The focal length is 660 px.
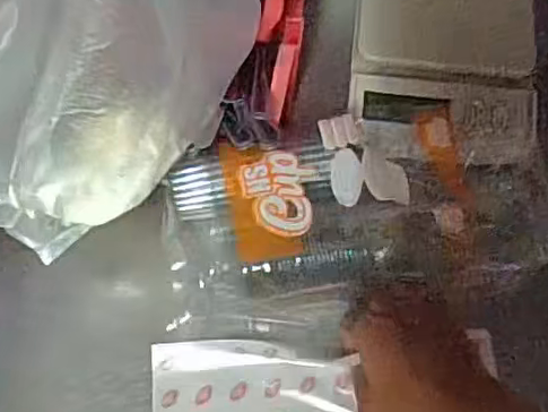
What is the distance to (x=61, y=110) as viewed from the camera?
0.38 meters

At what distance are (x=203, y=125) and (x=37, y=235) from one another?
14.4 centimetres

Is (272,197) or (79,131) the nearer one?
(79,131)

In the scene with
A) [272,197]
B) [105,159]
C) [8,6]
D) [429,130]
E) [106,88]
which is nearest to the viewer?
[8,6]

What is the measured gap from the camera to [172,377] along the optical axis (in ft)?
1.66

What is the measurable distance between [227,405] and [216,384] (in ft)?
0.06

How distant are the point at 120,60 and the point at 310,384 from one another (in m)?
0.28

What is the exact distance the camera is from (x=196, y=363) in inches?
20.03

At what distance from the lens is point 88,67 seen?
348 millimetres

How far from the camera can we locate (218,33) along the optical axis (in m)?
0.40

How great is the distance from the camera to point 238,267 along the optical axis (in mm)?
483

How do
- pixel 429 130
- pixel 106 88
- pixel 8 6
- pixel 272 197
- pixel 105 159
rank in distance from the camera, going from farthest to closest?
pixel 429 130, pixel 272 197, pixel 105 159, pixel 106 88, pixel 8 6

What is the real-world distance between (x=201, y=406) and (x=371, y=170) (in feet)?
0.72

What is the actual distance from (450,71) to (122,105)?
31.3 cm

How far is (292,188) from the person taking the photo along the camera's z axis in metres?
0.49

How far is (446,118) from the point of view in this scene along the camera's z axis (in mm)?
541

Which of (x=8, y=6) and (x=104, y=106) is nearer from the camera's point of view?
(x=8, y=6)

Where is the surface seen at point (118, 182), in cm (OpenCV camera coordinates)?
(-10.5, -1.6, 44.7)

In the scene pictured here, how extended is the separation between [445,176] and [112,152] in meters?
0.26

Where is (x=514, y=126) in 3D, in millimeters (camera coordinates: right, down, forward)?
(199, -66, 545)

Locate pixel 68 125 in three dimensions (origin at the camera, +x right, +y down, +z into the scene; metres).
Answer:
(-0.121, -0.048, 0.387)

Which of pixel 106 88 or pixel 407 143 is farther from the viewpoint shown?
pixel 407 143

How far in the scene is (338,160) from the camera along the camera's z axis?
0.51 meters
